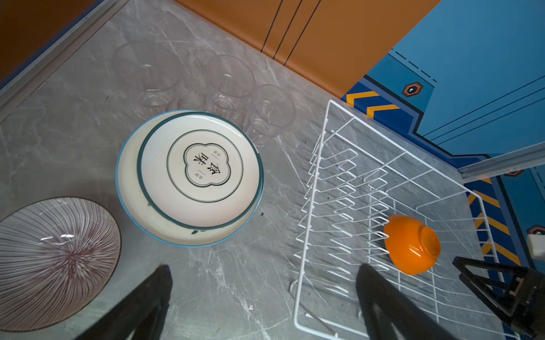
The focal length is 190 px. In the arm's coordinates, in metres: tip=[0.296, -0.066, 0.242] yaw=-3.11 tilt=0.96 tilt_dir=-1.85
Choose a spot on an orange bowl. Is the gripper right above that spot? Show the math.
Orange bowl: pixel (413, 246)
Spot straight below the gripper: (202, 265)
Offset right in the image ≈ 0.388 m
Offset up in the image ≈ 0.028 m
Image right, in the arm's axes = (cos(yaw), sin(yaw)) = (cos(-3.11), sin(-3.11)) = (-1.000, -0.032)
Image up, in the arm's axes = (-sin(yaw), cos(yaw)) = (0.032, -1.000)
Move = offset right × image right + offset up × image up = 0.388 × (-1.000, -0.032) + 0.028 × (0.032, -1.000) = (-0.387, -0.040) m
Target = tip + move = (0.296, -0.066) + (-0.387, -0.040) = (-0.091, -0.106) m
Distance to move = √((-0.387)² + (-0.040)²) = 0.389 m
Lined up (within 0.02 m)? 0.389 ≥ 0.02, so no
